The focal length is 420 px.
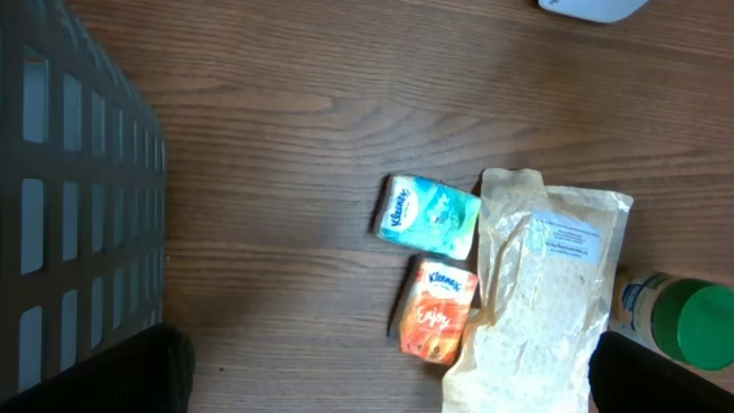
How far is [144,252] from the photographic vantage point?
250 mm

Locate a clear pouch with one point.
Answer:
(541, 305)

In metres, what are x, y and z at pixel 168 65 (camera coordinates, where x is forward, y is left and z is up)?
(0.323, 0.149, 0.106)

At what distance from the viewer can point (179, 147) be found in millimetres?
325

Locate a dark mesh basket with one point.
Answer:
(59, 188)

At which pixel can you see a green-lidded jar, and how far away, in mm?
[692,323], 301 mm

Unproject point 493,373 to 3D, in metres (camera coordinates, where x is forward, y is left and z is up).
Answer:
(0.332, -0.100, -0.132)

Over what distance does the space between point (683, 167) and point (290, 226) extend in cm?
37.8

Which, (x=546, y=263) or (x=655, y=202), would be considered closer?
(x=546, y=263)

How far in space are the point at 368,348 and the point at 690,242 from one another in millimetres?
330

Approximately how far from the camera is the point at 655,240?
1.282 feet

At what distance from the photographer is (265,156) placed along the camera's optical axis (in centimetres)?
33.5

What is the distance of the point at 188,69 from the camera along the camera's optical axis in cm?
32.5

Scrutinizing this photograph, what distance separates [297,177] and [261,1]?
0.14 m

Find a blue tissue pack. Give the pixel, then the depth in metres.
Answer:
(428, 215), 0.326 metres

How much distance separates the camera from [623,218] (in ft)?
1.21

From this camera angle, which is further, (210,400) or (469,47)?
(469,47)

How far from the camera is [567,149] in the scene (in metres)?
0.38

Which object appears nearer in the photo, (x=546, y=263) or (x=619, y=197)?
(x=546, y=263)

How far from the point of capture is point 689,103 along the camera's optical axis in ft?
1.29

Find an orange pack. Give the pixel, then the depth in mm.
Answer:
[434, 309], 331 mm
